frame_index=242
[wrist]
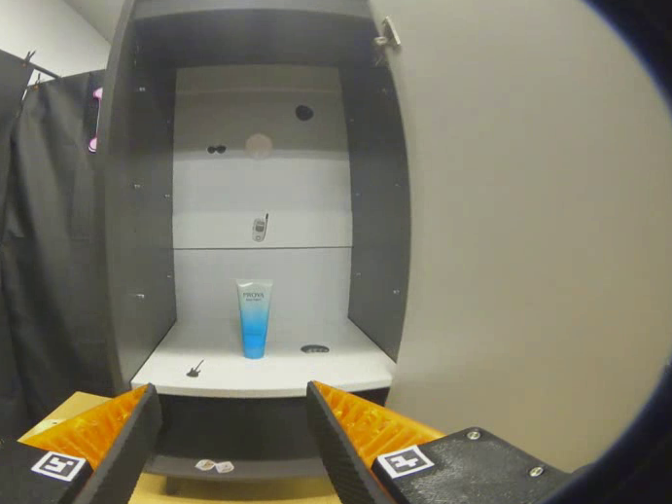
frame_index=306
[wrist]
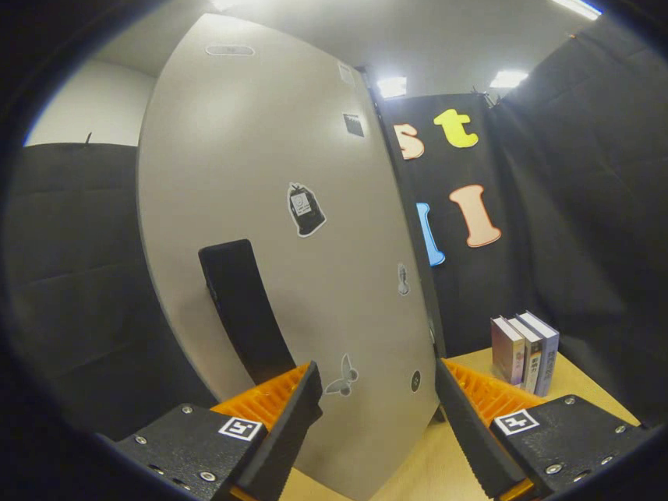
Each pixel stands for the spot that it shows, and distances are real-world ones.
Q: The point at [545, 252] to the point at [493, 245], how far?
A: 23.5 centimetres.
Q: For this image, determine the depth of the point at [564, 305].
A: 68.5 centimetres.
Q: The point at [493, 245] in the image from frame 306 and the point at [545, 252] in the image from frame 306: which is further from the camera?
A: The point at [493, 245] in the image from frame 306.
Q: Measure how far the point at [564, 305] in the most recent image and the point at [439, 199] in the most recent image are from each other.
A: 76.0 centimetres.
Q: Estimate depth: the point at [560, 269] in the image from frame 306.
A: 71.1 centimetres.
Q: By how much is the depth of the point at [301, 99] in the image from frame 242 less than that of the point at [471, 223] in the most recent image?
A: 37.9 centimetres.
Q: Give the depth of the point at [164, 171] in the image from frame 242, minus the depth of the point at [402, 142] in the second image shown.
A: -58.7 centimetres.
